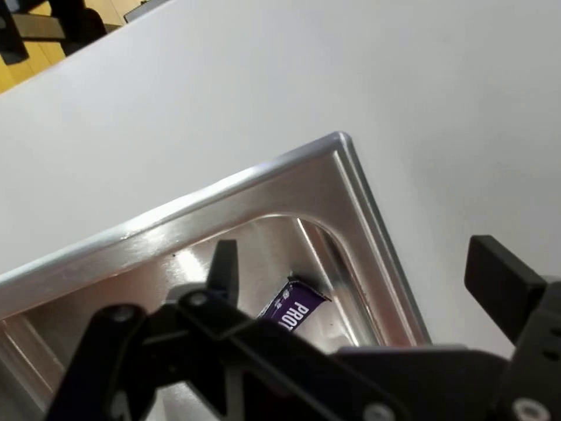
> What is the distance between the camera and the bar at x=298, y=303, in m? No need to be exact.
0.32 metres
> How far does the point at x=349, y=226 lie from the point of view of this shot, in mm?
284 millimetres
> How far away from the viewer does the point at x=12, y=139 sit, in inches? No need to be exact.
11 inches
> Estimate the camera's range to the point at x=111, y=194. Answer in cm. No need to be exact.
30 centimetres
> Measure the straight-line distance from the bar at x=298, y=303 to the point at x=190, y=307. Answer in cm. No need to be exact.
21 centimetres
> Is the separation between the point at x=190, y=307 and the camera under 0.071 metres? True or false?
false
